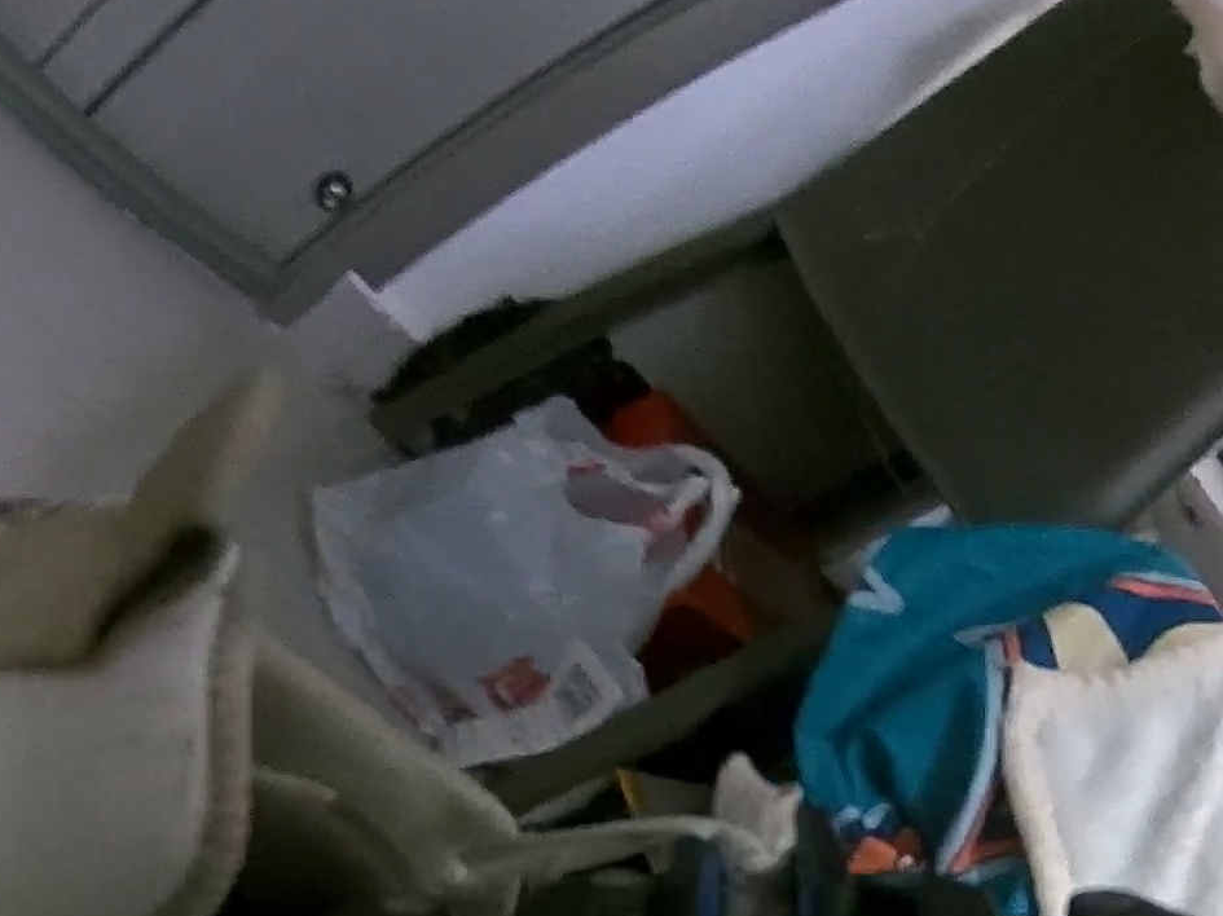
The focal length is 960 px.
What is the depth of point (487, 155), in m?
0.607
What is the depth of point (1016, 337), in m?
0.550
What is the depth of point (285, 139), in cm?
54.6
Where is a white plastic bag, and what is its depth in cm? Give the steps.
Position in the image: (501, 577)
Edge pixels: (357, 649), (735, 502)
Apparent span = sqrt((735 - 357)**2 + (649 - 502)**2) = 406 px
True span ~ 25.6 cm
Depth = focal length * true span / apparent span = 960 * 25.6 / 406 = 60.5 cm
